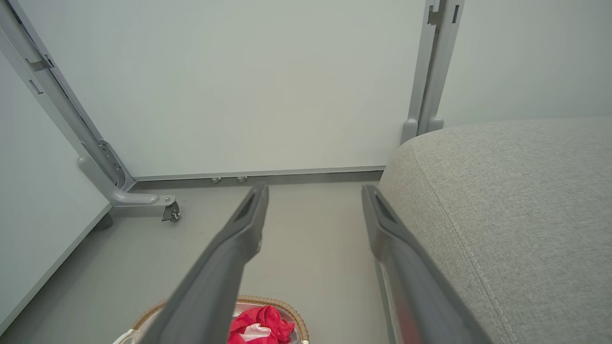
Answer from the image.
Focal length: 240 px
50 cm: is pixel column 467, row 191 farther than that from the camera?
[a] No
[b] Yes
a
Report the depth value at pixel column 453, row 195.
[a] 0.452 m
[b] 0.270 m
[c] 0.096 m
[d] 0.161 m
b
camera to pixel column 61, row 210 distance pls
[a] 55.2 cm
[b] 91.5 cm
a
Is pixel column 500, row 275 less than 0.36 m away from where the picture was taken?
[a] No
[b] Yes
b
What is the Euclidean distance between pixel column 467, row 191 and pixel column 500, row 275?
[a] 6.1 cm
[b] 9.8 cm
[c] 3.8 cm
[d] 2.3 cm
b
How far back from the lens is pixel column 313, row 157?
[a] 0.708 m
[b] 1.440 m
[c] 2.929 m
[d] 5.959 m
a
